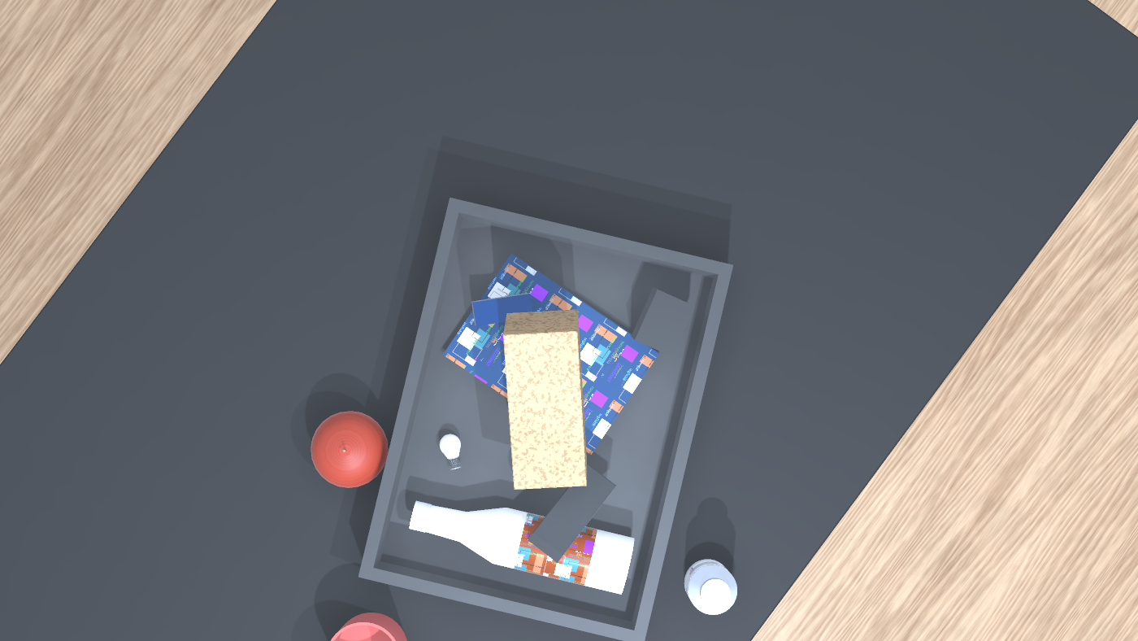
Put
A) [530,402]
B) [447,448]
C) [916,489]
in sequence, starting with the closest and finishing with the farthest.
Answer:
[530,402] → [447,448] → [916,489]

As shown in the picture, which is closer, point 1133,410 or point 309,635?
point 309,635

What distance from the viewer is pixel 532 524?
77.05 inches

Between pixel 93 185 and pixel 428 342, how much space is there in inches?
38.06

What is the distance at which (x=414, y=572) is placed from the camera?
1.981 m

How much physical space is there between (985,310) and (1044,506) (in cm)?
78.6

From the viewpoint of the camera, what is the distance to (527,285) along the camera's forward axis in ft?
6.585

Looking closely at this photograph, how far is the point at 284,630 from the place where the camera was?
6.587 feet

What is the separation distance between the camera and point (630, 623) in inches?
78.14

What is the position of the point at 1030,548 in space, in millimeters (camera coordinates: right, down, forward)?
(661, 327, 2713)

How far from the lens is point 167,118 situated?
2733 millimetres

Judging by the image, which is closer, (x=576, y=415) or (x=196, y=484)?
(x=576, y=415)

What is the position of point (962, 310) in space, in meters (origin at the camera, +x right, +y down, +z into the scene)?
(0.420, -0.011, 2.019)

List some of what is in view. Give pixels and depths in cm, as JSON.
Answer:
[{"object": "box", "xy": [545, 399], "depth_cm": 186.1}, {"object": "block", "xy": [571, 515], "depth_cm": 193.0}]

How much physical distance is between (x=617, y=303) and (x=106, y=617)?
63.7cm

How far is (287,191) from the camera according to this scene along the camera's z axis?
2.023m

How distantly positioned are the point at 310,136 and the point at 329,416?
303 mm

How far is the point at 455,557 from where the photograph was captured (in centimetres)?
200.7
